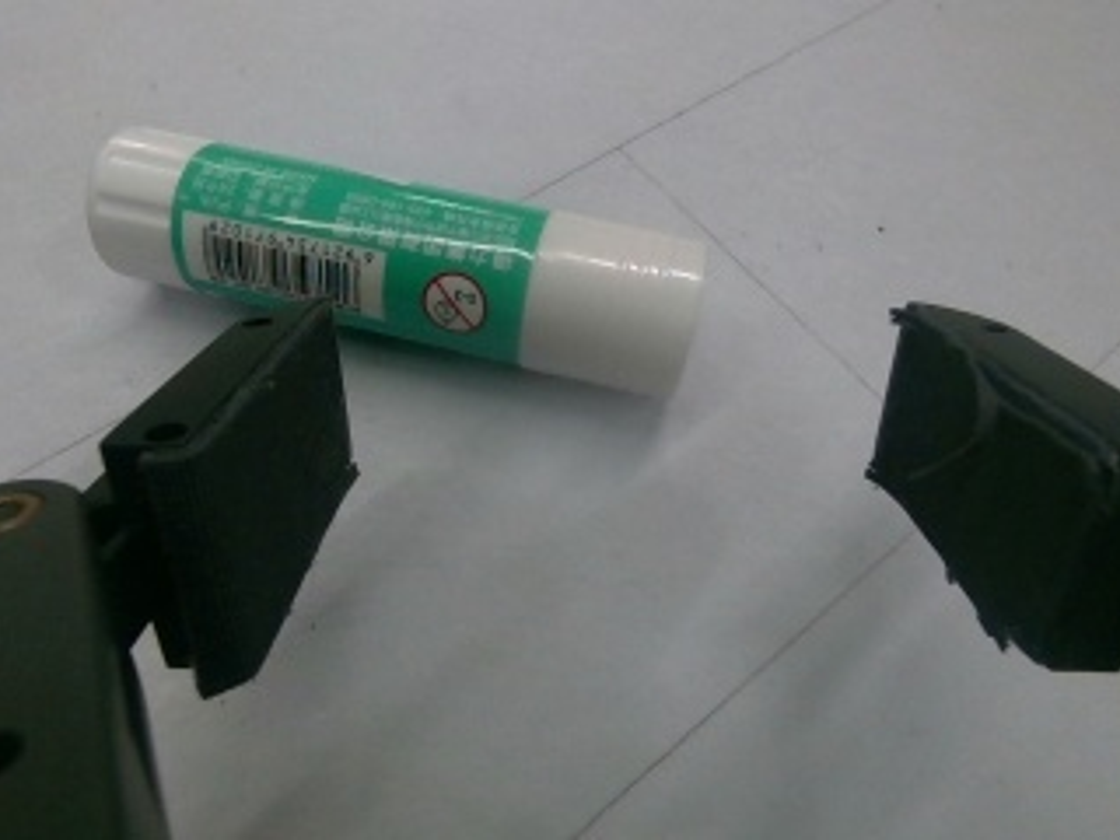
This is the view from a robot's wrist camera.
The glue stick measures 1 inch across.
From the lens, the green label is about 5 inches away.
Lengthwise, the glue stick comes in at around 4 inches.
